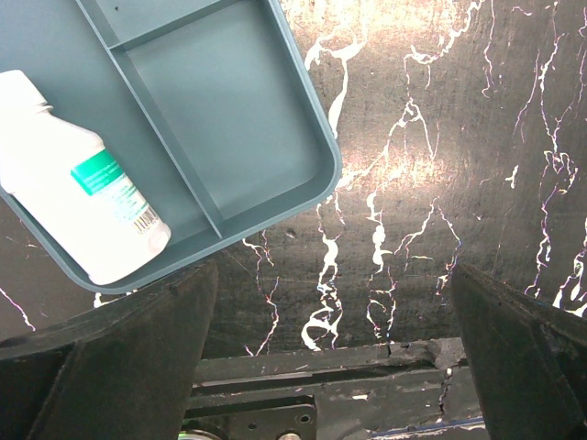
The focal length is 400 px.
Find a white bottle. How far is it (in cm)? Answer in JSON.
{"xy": [63, 176], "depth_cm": 17.2}
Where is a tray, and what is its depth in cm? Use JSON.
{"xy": [176, 75], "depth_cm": 20.4}
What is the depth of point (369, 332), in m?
0.294
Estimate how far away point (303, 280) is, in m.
0.266
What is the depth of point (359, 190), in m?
0.251
